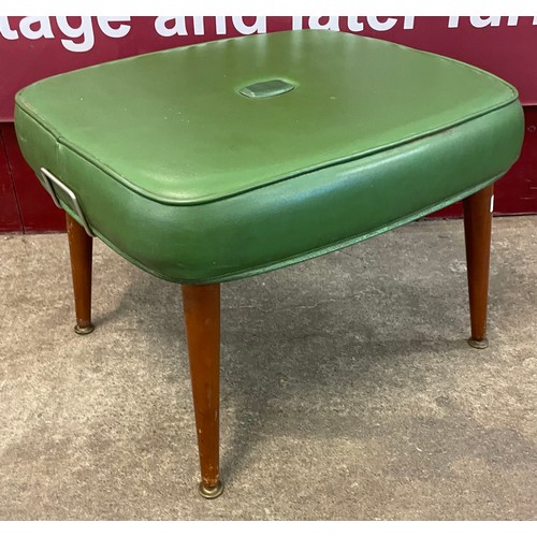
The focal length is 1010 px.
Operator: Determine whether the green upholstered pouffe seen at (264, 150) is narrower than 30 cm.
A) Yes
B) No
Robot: B
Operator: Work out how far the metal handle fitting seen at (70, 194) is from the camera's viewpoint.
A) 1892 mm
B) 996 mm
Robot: B
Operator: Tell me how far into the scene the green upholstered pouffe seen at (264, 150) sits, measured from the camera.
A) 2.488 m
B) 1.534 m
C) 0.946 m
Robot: C
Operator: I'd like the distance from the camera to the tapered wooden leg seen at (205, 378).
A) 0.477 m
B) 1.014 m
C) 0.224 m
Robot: B
